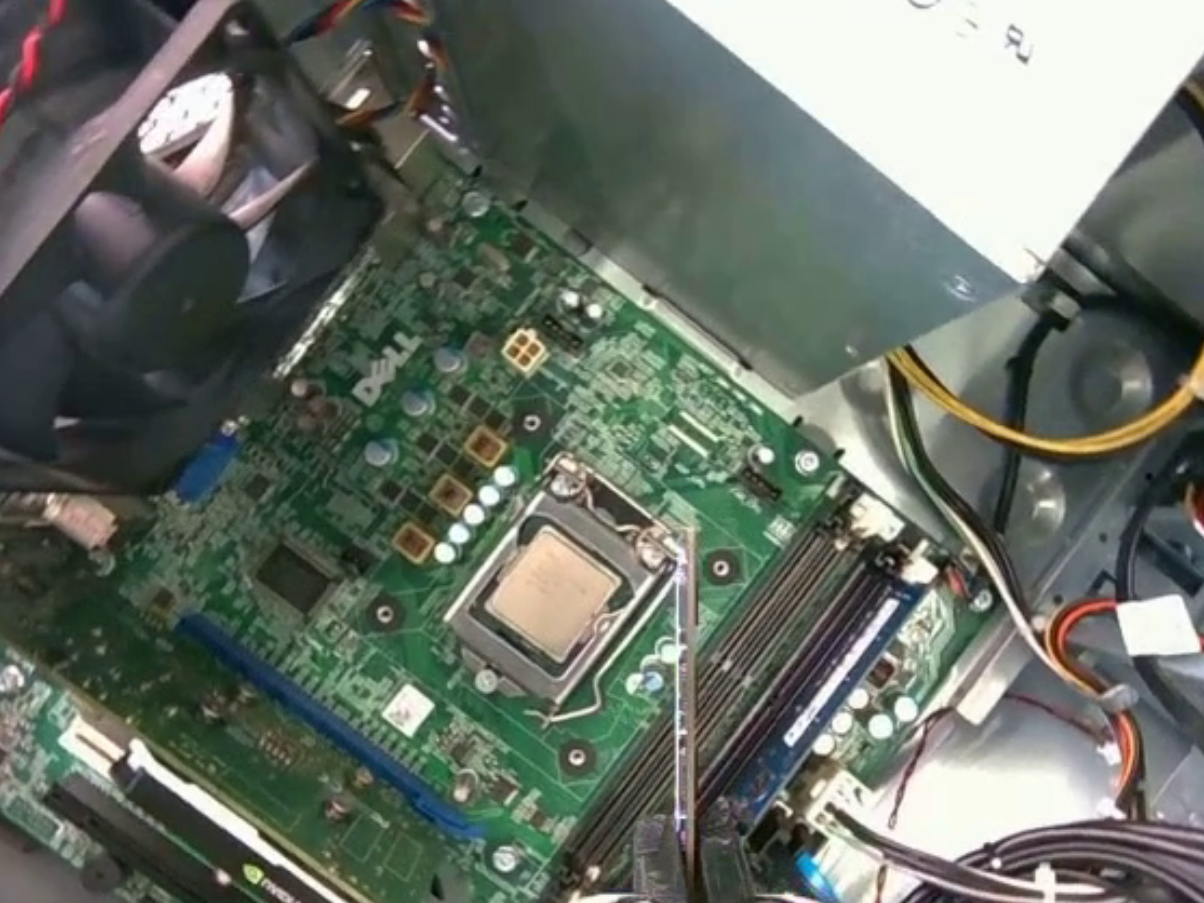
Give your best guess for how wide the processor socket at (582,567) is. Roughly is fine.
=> approximately 5 cm
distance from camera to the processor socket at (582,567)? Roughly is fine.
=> approximately 26 cm
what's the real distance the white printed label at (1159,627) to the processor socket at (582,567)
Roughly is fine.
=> approximately 16 cm
